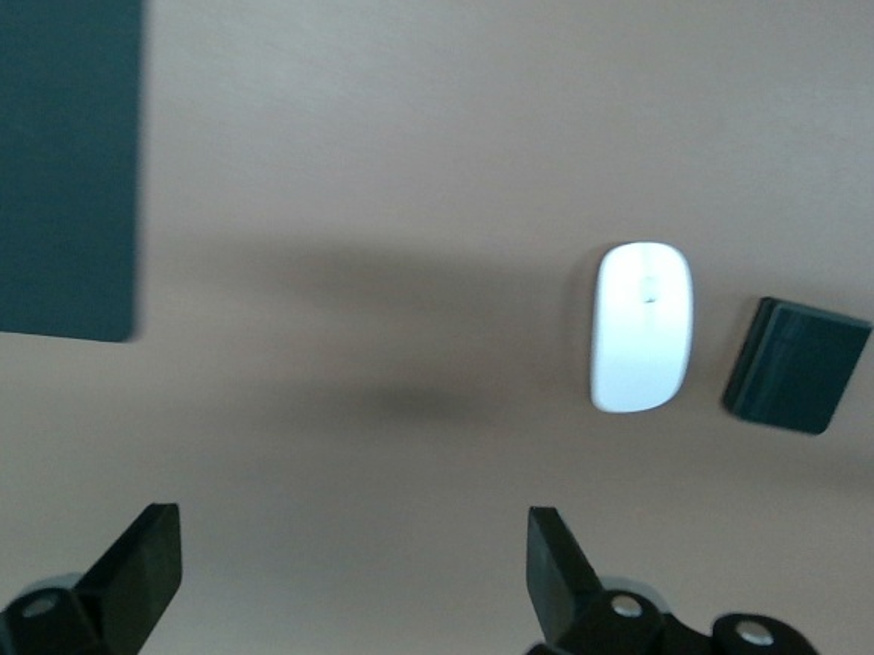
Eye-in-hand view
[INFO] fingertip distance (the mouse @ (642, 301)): 10.5 inches.
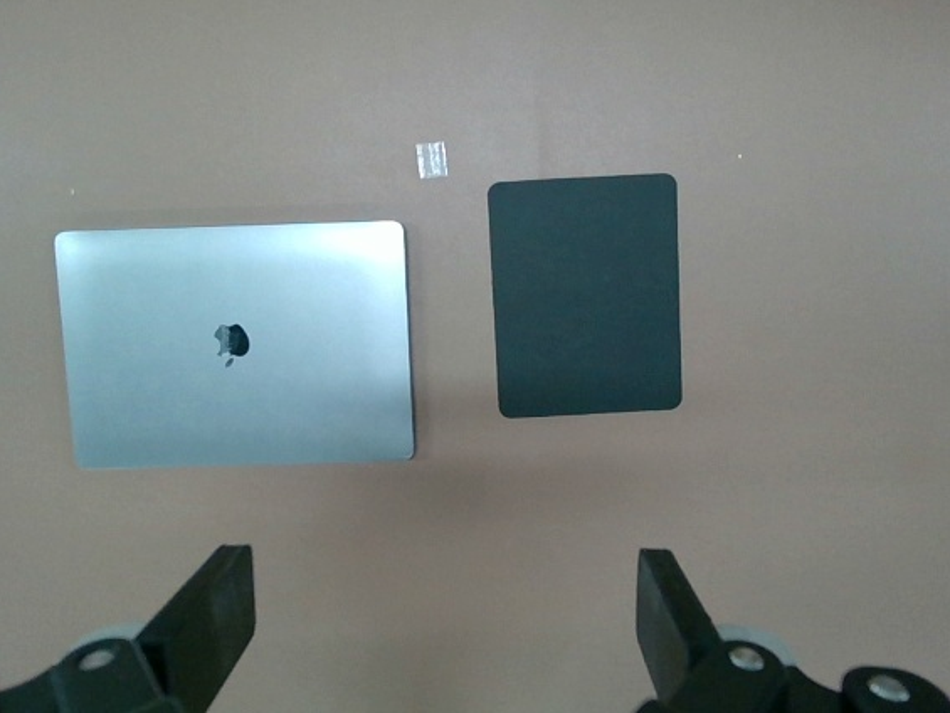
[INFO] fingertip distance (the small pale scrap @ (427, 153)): 17.3 inches.
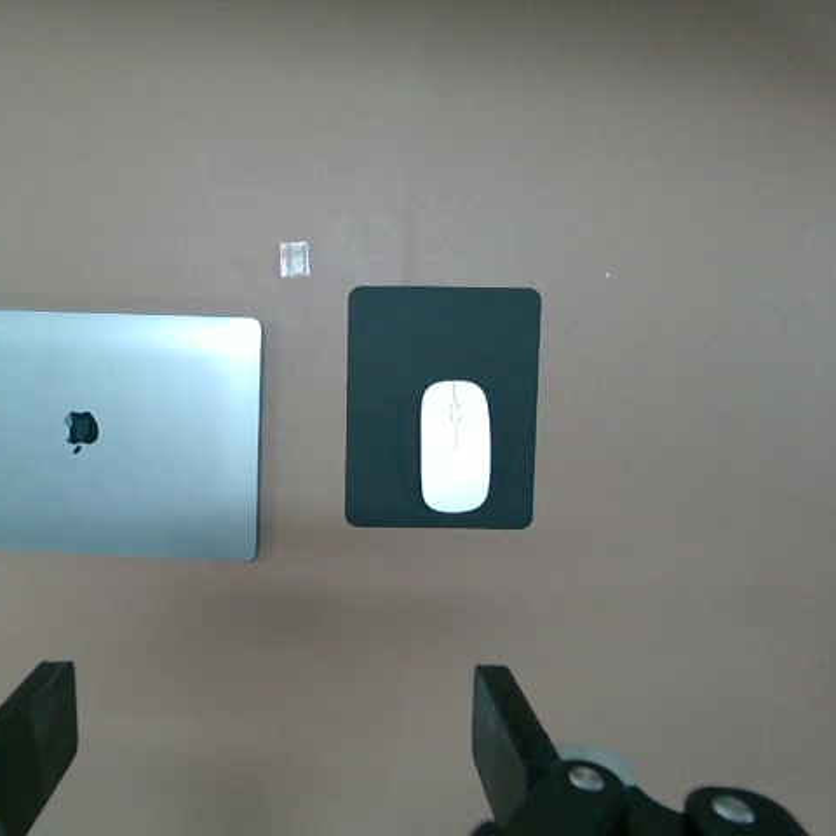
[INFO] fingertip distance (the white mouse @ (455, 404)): 17.0 inches.
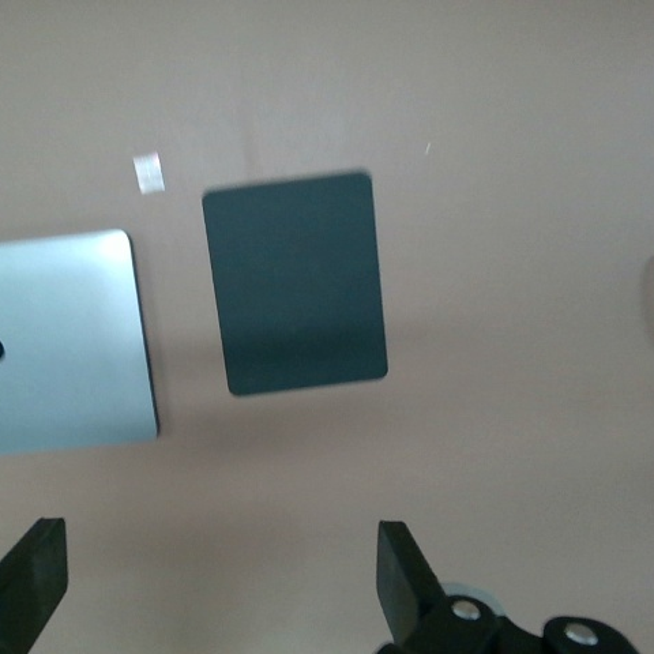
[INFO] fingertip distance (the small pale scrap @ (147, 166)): 15.9 inches.
